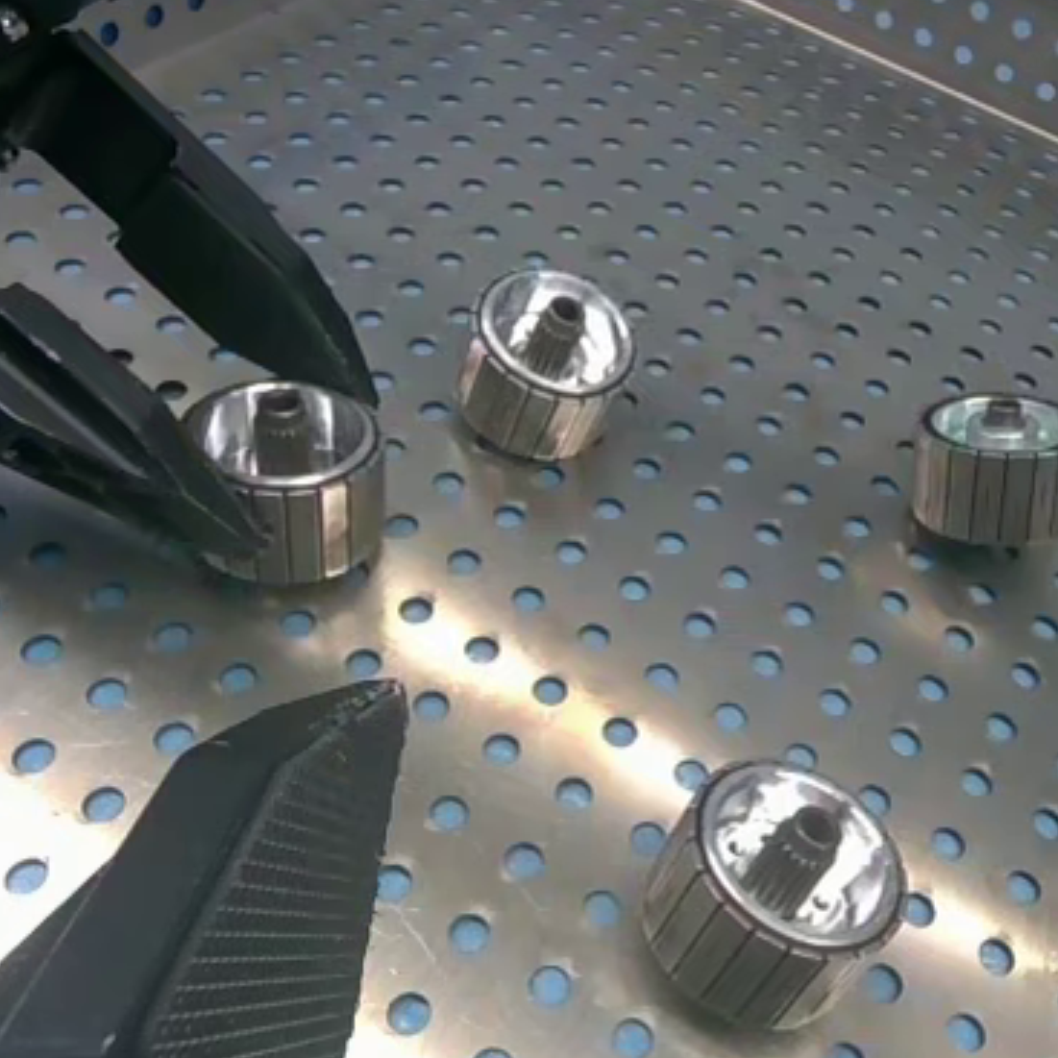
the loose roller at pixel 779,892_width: 0.04 m
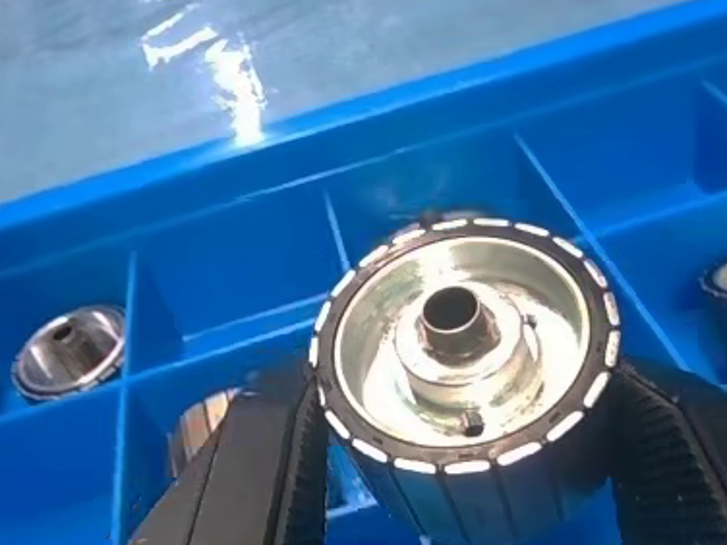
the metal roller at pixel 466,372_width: 0.03 m
